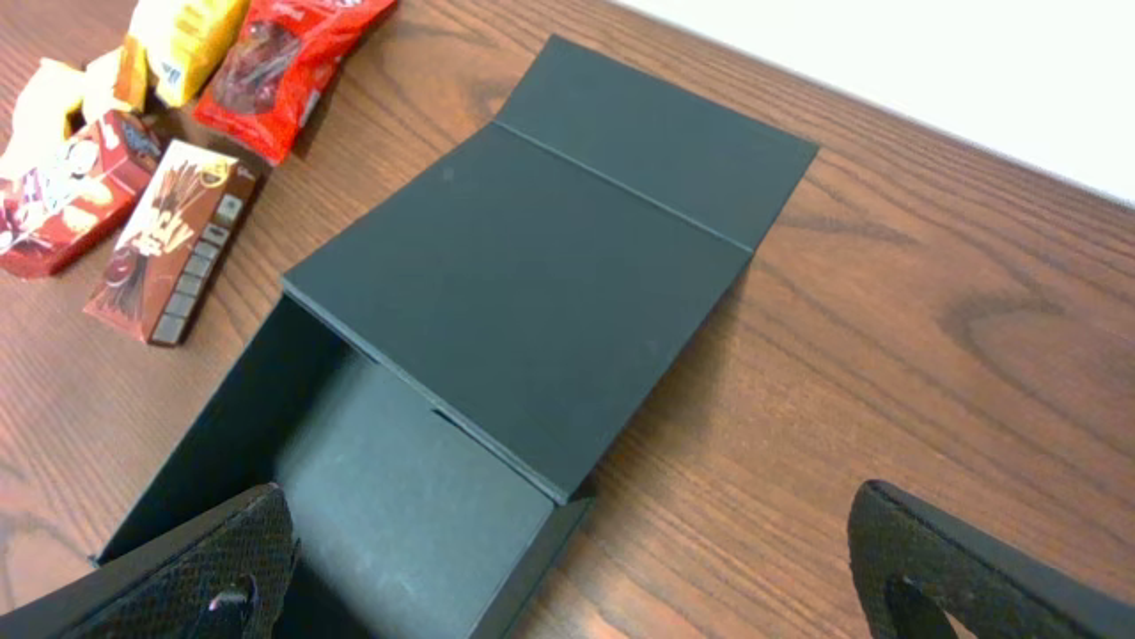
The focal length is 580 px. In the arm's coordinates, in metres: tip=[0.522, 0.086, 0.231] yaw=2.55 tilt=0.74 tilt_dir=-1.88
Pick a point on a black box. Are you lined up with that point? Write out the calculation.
Black box: pixel (463, 348)
Where the gripper would land, going straight down: (668, 493)
Offset right in the picture ≈ -0.097 m
Offset up in the picture ≈ 0.072 m
Picture right, in the arm's axes = (cos(yaw), sin(yaw)) = (cos(2.55), sin(2.55)) = (-0.830, 0.558)
Picture up, in the arm's axes = (-sin(yaw), cos(yaw)) = (-0.558, -0.830)
Move = offset right × picture right + offset up × picture up = -0.097 × (-0.830, 0.558) + 0.072 × (-0.558, -0.830) = (0.040, -0.114) m
New position = tip + move = (0.522, 0.086) + (0.040, -0.114) = (0.562, -0.028) m
Length of the move = √(0.040² + (-0.114)²) = 0.121 m
Lined up (within 0.02 m)? 0.121 ≥ 0.02, so no
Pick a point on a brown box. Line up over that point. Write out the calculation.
Brown box: pixel (180, 229)
Where the gripper would land, going straight down: (668, 493)
Offset right in the picture ≈ -0.339 m
Offset up in the picture ≈ 0.177 m
Picture right, in the arm's axes = (cos(yaw), sin(yaw)) = (cos(2.55), sin(2.55)) = (-0.830, 0.558)
Picture up, in the arm's axes = (-sin(yaw), cos(yaw)) = (-0.558, -0.830)
Move = offset right × picture right + offset up × picture up = -0.339 × (-0.830, 0.558) + 0.177 × (-0.558, -0.830) = (0.183, -0.336) m
New position = tip + move = (0.522, 0.086) + (0.183, -0.336) = (0.705, -0.250) m
Length of the move = √(0.183² + (-0.336)²) = 0.383 m
Lined up before the move (within 0.02 m)? 0.383 ≥ 0.02, so no
